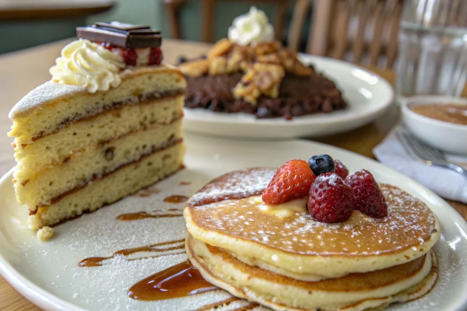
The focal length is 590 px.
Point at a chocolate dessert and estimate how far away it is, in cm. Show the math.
Position in the image: (256, 76)
Opposite edges: (182, 62), (341, 95)
Size in the image = sqrt((341 - 182)^2 + (95 - 62)^2) = 162 px
Real size ≈ 12.6 cm
Depth = focal length * real size / size in the image = 590 * 12.6 / 162 = 45.9 cm
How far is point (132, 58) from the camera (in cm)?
34.5
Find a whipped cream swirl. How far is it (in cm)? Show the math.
Position in the image: (88, 66)
Opposite edges: (50, 67), (124, 67)
Size in the image = 124 - 50 = 74 px
Real size ≈ 4.1 cm
Depth = focal length * real size / size in the image = 590 * 4.1 / 74 = 32.7 cm
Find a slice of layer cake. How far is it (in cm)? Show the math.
Position in the image: (98, 125)
Opposite edges: (29, 226), (159, 35)
Size in the image = sqrt((159 - 29)^2 + (226 - 35)^2) = 231 px
Real size ≈ 13.0 cm
Depth = focal length * real size / size in the image = 590 * 13.0 / 231 = 33.2 cm
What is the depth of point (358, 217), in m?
0.279
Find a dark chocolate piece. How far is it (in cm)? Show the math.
Position in the image: (121, 34)
Opposite edges: (76, 30), (161, 38)
Size in the image = sqrt((161 - 76)^2 + (38 - 30)^2) = 85 px
Real size ≈ 4.9 cm
Depth = focal length * real size / size in the image = 590 * 4.9 / 85 = 34.0 cm
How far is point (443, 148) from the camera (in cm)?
38.2
